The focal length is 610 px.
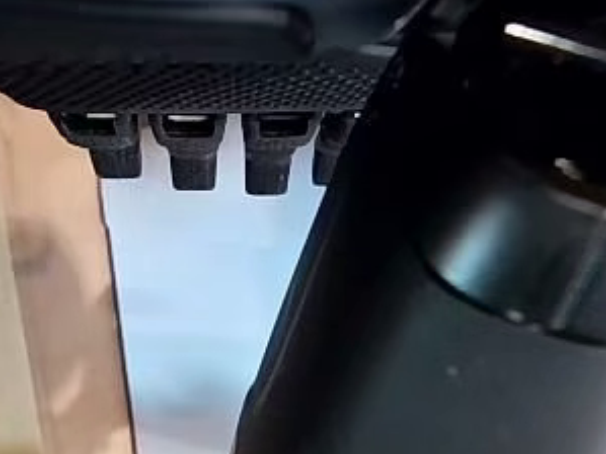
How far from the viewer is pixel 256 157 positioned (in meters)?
0.150

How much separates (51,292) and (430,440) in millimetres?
442

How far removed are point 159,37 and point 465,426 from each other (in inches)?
1.83

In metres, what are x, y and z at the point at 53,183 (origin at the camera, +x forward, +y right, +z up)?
(0.451, -0.190, 0.033)

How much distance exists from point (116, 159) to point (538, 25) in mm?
118

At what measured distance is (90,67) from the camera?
7.5 centimetres

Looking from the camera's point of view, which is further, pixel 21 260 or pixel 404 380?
pixel 21 260

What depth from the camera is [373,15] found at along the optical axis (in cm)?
5.3

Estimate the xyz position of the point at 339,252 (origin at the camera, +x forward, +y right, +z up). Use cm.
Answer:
(6.3, 0.4, -0.3)

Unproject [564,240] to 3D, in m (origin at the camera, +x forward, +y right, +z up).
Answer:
(0.051, 0.021, -0.001)

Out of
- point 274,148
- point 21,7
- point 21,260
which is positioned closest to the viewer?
point 21,7

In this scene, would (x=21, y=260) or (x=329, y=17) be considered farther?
(x=21, y=260)

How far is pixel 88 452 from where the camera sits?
488 millimetres

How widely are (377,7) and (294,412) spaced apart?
0.042 m

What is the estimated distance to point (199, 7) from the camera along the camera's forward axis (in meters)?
0.051

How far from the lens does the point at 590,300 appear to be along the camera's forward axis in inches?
2.11

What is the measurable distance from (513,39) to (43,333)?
1.501 feet

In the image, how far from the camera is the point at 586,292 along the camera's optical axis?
0.053 metres

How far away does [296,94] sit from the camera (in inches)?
3.33

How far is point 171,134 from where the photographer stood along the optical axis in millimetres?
140

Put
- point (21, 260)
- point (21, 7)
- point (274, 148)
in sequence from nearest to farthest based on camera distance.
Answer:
point (21, 7)
point (274, 148)
point (21, 260)

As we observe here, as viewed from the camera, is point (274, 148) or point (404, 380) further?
point (274, 148)
